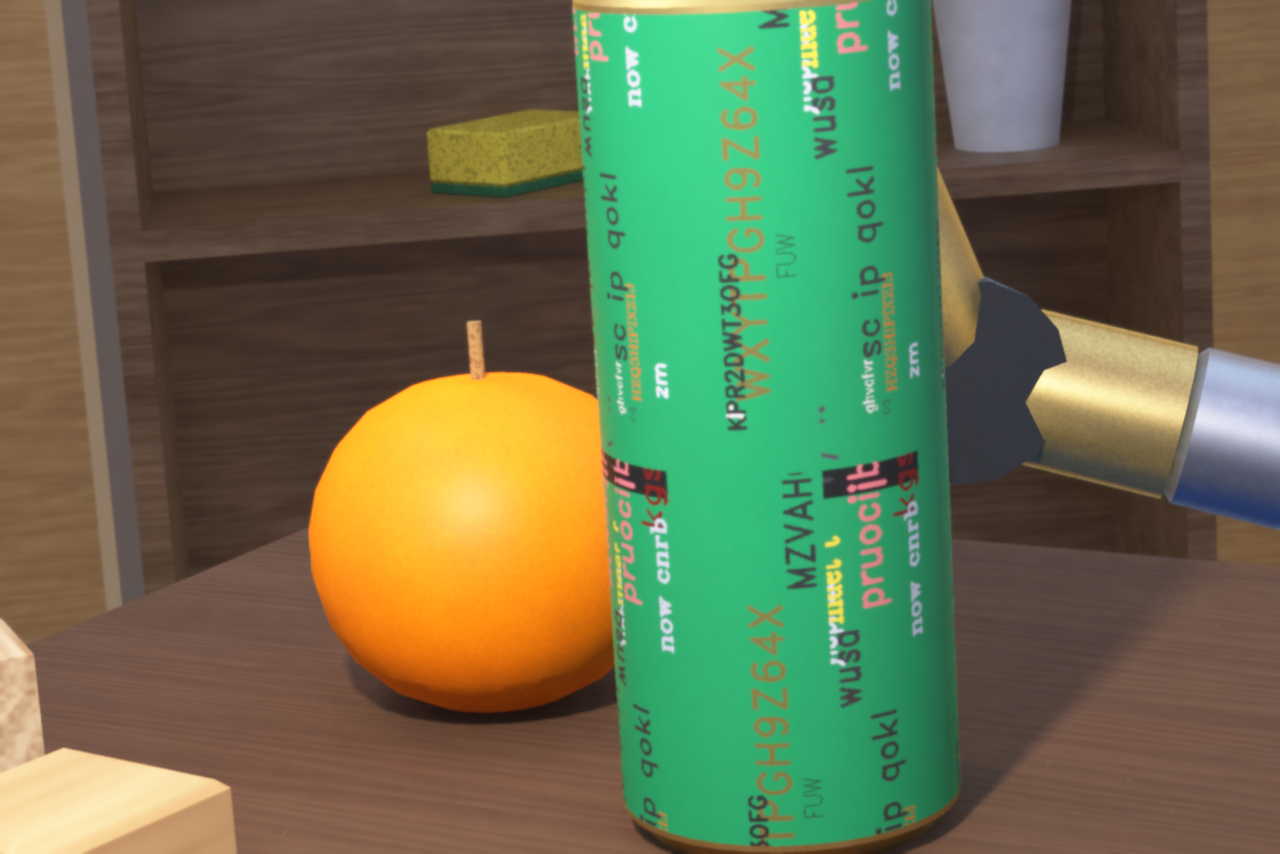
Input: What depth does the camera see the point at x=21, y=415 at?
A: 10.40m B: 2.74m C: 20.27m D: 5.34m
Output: B: 2.74m
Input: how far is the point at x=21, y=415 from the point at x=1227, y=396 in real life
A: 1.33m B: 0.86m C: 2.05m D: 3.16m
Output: C: 2.05m
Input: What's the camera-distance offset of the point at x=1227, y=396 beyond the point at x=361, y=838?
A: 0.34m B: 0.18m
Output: A: 0.34m
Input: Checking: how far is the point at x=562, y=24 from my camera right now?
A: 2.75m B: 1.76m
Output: B: 1.76m
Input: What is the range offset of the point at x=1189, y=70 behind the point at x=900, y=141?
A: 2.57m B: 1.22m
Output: B: 1.22m
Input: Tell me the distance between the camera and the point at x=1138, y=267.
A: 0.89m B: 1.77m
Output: B: 1.77m
